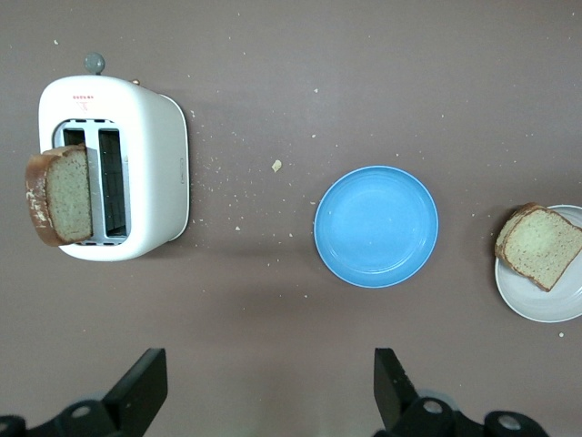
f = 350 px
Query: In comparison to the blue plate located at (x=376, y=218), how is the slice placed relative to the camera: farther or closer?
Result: Closer
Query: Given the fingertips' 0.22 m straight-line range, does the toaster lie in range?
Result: No
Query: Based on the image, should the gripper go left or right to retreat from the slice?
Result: Right
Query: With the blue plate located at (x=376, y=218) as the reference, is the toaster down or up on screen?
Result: Up
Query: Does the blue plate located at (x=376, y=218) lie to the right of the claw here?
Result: Yes
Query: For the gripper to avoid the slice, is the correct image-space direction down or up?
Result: Down
